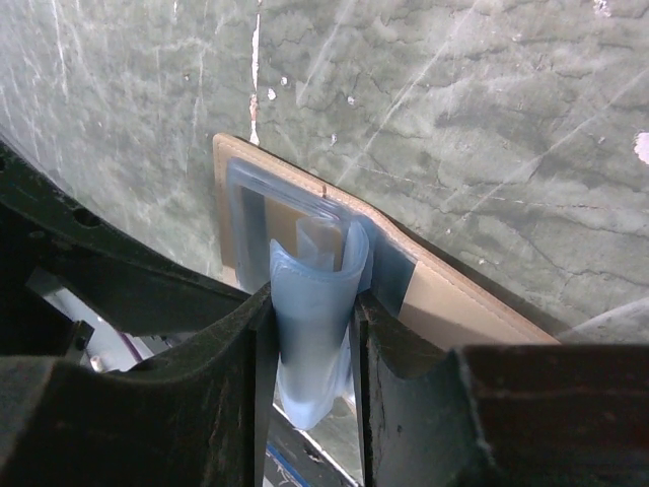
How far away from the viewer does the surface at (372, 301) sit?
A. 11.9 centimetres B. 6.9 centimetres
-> A.
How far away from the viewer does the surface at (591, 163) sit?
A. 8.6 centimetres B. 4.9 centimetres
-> A.
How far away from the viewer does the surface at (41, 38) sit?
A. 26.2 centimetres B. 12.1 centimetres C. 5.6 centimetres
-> A.
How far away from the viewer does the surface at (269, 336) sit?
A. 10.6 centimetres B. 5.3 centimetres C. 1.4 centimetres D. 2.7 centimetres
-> A.
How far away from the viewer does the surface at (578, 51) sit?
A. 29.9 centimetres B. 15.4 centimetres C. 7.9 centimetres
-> C.
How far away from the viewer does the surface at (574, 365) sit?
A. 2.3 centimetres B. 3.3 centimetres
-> B.
